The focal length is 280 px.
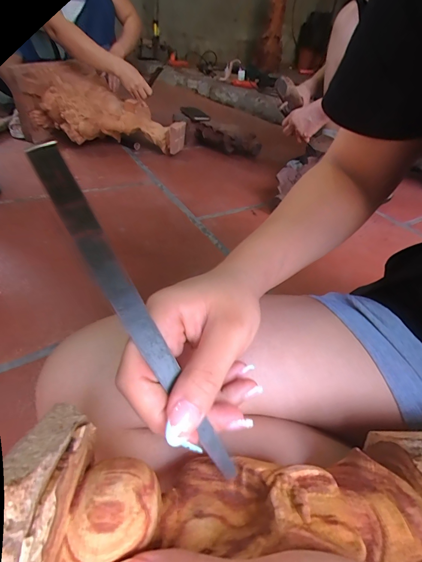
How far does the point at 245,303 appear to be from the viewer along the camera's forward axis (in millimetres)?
170

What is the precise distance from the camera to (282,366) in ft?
0.692

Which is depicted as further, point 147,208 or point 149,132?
point 149,132

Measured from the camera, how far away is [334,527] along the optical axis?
0.126m

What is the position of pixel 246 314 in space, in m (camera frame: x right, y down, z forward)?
(0.020, 0.019, 0.163)

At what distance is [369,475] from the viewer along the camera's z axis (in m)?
0.153

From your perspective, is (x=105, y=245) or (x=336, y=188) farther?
(x=336, y=188)

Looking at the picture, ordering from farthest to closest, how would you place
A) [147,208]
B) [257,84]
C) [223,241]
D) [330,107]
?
1. [257,84]
2. [147,208]
3. [223,241]
4. [330,107]

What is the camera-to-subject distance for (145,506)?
0.389 feet

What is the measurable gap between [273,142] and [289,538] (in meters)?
1.343

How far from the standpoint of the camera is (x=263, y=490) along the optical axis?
0.141 m

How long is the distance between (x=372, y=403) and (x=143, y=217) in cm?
60.8

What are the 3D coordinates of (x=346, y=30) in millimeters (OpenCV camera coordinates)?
(403, -747, 843)

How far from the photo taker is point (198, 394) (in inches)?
5.25

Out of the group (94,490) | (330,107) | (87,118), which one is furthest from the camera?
(87,118)

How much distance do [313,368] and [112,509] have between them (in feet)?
0.518

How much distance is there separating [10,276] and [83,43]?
67.6cm

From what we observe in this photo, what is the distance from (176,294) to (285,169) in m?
0.709

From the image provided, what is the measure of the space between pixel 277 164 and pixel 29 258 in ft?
3.124

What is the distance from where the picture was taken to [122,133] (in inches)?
40.02

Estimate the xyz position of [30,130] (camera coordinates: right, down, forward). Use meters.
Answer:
(-0.623, -0.522, 0.976)

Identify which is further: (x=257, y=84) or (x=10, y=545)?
(x=257, y=84)

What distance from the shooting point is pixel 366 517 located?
0.438 ft
